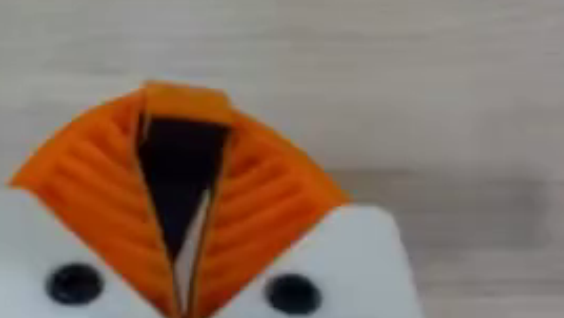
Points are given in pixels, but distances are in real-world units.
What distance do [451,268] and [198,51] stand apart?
13.6 centimetres

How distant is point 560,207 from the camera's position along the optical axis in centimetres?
34.2

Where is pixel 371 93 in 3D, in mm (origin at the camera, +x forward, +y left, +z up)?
(335, -37, 28)

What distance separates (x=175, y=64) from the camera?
0.32 meters

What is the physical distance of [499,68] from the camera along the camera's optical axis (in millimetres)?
346

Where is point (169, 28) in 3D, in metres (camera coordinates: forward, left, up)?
(0.324, 0.048, 0.056)

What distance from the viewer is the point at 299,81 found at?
0.33 meters

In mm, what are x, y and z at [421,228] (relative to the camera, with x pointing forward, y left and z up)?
(331, -56, -28)

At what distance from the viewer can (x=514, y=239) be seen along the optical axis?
1.104 ft

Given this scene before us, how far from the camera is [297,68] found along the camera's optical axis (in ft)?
1.09

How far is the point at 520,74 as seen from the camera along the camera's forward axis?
1.138ft

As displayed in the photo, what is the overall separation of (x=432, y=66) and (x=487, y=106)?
0.03 metres

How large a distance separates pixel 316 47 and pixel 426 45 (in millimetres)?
47

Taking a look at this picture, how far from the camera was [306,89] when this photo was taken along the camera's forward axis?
1.085ft

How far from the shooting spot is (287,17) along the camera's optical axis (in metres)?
0.33

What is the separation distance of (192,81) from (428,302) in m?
0.13
